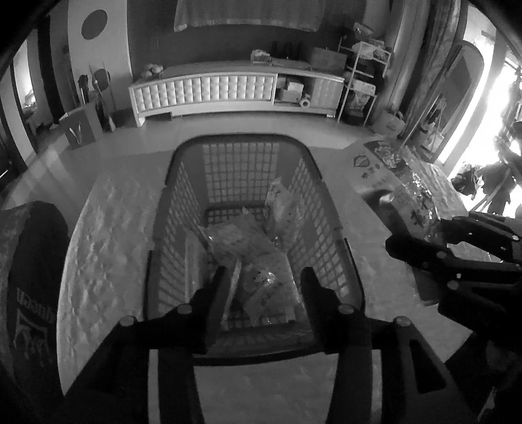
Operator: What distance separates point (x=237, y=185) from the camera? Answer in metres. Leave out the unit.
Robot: 0.316
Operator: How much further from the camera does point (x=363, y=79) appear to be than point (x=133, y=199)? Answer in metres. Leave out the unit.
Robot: 0.867
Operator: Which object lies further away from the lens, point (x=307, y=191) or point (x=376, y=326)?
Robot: point (x=307, y=191)
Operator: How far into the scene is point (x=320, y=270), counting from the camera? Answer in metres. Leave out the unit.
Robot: 0.207
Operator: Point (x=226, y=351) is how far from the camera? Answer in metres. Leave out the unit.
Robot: 0.110
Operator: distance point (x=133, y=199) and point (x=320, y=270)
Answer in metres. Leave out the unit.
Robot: 0.352
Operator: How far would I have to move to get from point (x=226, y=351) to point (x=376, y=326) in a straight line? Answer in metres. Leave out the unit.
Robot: 0.095
